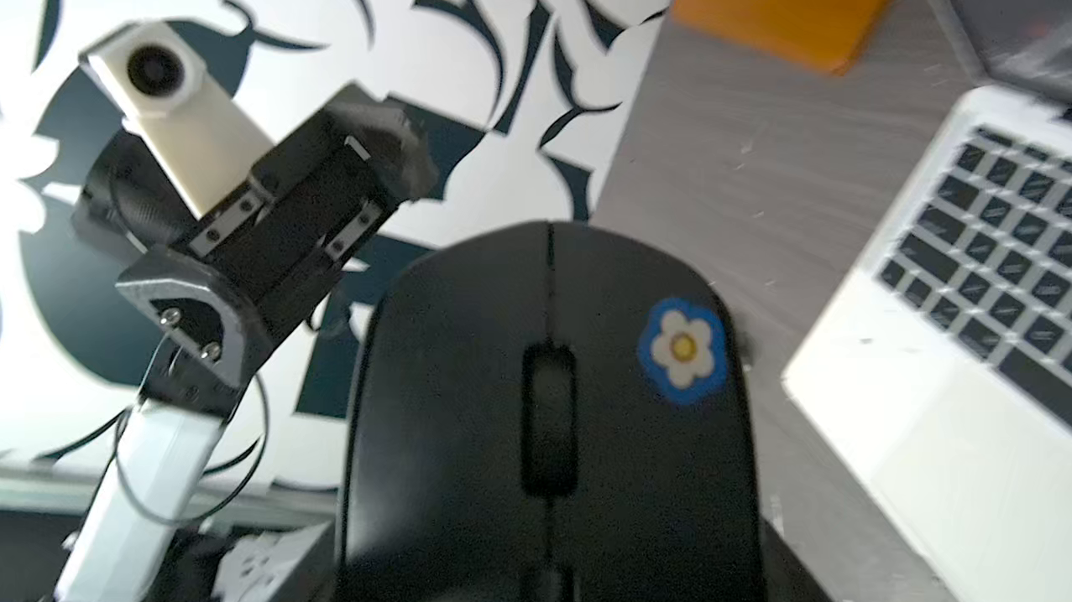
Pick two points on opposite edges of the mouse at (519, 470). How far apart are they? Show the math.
Actual span ≈ 5.2 cm
Edges: (344, 471), (754, 469)
Apparent span = √((754 − 344)² + (471 − 469)²) = 410 px
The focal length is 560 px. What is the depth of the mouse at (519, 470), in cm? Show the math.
Depth = focal length × actual span ÷ apparent span = 560 × 5.2 ÷ 410 = 7.1 cm
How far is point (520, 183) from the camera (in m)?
0.781
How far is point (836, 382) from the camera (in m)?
0.359
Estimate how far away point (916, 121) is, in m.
0.361
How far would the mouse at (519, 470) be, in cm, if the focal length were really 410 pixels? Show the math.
Depth = focal length × actual span ÷ apparent span = 410 × 5.2 ÷ 410 = 5.2 cm
